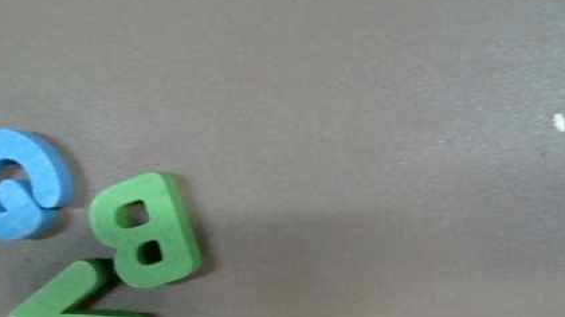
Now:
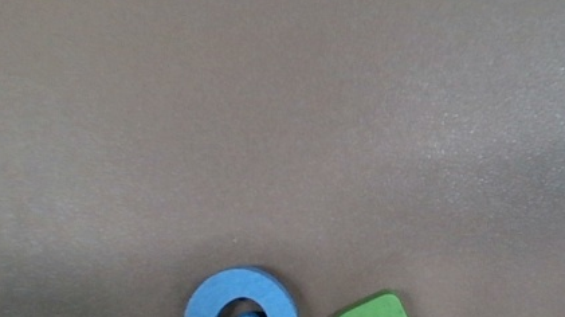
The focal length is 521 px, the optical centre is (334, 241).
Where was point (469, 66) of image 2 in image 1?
out of view
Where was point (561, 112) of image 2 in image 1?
[363, 3]
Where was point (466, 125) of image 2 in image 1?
[260, 7]
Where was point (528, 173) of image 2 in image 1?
[320, 66]
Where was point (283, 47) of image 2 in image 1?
out of view
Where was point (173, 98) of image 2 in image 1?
out of view
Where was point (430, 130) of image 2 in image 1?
[222, 10]
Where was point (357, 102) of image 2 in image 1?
out of view
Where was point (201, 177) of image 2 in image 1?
out of view
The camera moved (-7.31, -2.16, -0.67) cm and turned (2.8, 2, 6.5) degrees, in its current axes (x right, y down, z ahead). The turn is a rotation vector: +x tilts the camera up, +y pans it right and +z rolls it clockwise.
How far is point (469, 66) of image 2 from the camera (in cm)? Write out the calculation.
Same point in image 1: out of view, so can't triangulate
Depth by eye ~ 15.6 cm
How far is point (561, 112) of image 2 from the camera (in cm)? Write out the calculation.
Same point in image 1: (363, 3)
Lens distortion: small
With the camera's turn undone = (363, 3) rotated by (-2.8, -2, -6.5) degrees = (319, 32)
Shift in x = 319 - 561 = -242 px
Pixels from centre = 319 - 334 = -15 px
Depth = (focal length * move right - pixels from centre * move ahead) / shift = (521 * (-7.31) - (-15) * (-0.67)) / (-242) = (-3808.51 - 10.05) / (-242) = -3818.56 / (-242) = 15.8 cm
